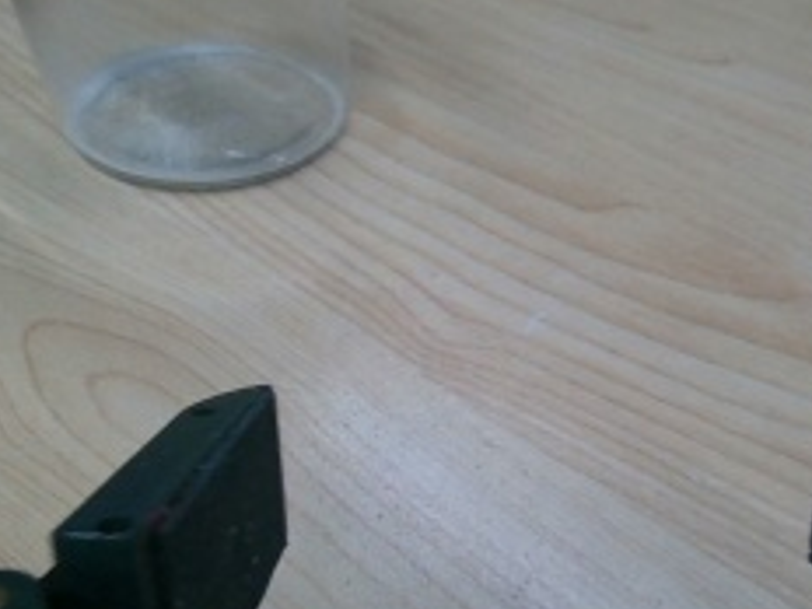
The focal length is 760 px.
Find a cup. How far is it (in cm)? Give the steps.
Pixel: (194, 75)
Opposite edges: (50, 89), (348, 89)
Size in pixels = 348 − 50 = 298 px
Actual size ≈ 6.9 cm
Depth = focal length × actual size ÷ size in pixels = 760 × 6.9 ÷ 298 = 17.6 cm
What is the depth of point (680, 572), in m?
0.137
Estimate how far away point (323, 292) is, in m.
0.174
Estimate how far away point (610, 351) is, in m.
0.171
